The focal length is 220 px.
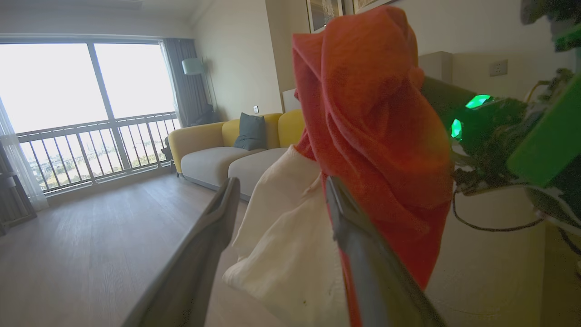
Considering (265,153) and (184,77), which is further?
(184,77)

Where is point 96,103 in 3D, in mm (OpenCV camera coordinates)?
(-2411, -685, 2714)

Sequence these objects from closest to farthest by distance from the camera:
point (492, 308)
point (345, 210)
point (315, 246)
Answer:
point (345, 210) < point (315, 246) < point (492, 308)

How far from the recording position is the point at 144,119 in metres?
3.073

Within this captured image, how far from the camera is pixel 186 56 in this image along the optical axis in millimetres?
3178

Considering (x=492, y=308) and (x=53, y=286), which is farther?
(x=53, y=286)

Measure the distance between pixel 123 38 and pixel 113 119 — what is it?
1.038 m

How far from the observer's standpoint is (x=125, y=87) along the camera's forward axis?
2894 millimetres

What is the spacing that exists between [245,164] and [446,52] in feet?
4.953

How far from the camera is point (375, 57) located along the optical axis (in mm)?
118

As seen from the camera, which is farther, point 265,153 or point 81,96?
point 81,96

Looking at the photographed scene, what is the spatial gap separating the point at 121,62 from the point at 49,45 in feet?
2.379

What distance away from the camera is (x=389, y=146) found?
0.120 meters

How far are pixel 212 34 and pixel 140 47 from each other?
1038mm

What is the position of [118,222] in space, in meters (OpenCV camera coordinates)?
(-1.347, 0.517, 1.726)

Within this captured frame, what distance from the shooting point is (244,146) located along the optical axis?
2106mm

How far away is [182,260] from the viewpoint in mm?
63

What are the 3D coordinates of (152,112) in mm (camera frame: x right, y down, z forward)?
(-1932, -644, 3132)

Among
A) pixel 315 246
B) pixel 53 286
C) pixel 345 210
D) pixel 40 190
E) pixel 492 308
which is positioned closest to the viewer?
pixel 345 210

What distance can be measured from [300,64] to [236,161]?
62.29 inches

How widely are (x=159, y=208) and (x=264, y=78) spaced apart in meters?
1.604

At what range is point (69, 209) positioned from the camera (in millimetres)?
2280

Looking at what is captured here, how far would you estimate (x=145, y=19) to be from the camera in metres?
2.754
